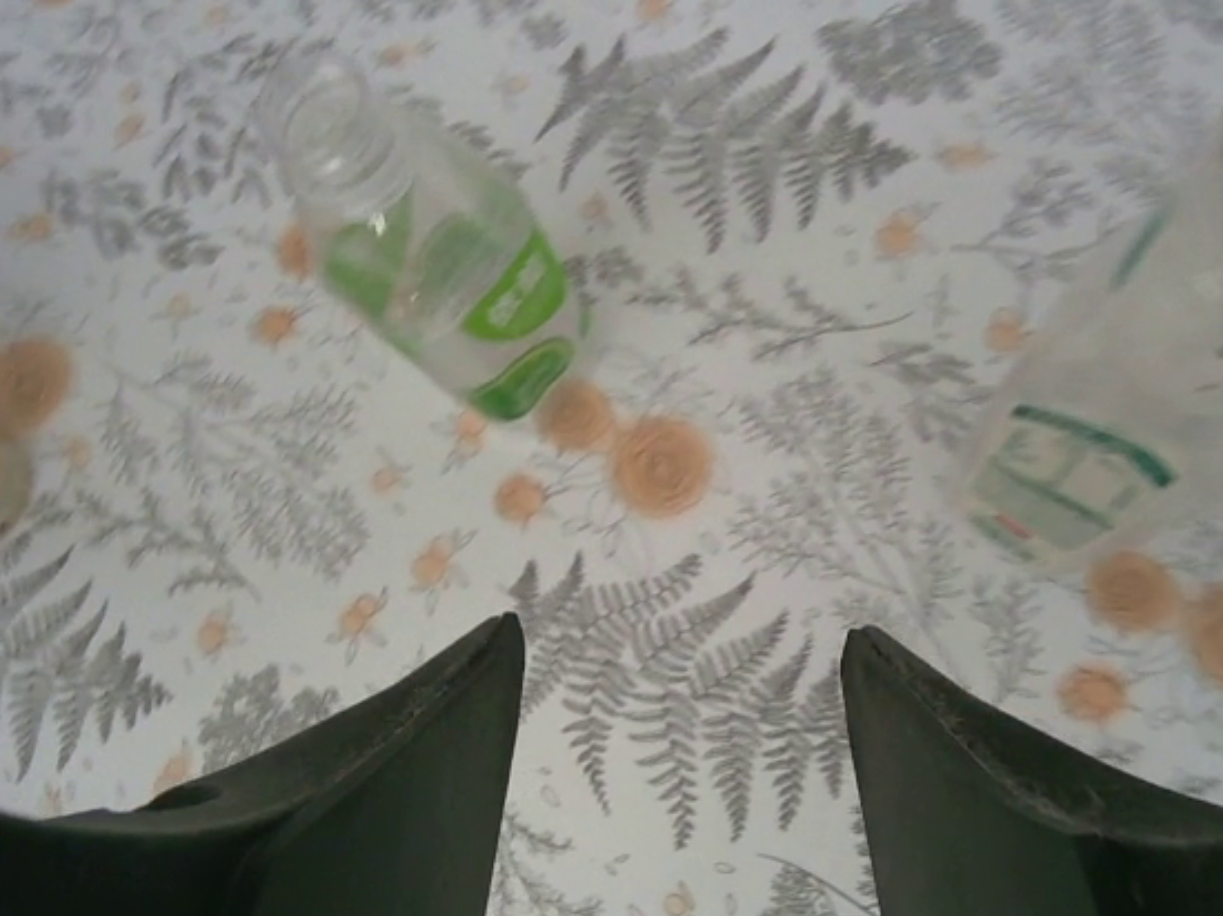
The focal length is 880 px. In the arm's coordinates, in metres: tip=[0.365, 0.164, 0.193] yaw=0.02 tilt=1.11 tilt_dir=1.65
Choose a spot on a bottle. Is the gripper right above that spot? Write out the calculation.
Bottle: pixel (423, 234)
Going straight down, the gripper lands at: (745, 697)
Gap right in the picture ≈ -0.077 m
Gap up in the picture ≈ 0.115 m
Picture right, in the arm's axes = (cos(yaw), sin(yaw)) = (cos(0.02), sin(0.02)) = (1.000, 0.020)
Picture up, in the arm's axes = (-sin(yaw), cos(yaw)) = (-0.020, 1.000)
Move = gap right × picture right + gap up × picture up = -0.077 × (1.000, 0.020) + 0.115 × (-0.020, 1.000) = (-0.079, 0.113) m
New position = tip + move = (0.365, 0.164) + (-0.079, 0.113) = (0.286, 0.277) m
Length of the move = √((-0.079)² + 0.113²) = 0.138 m
Lined up (within 0.02 m)? 0.138 ≥ 0.02, so no
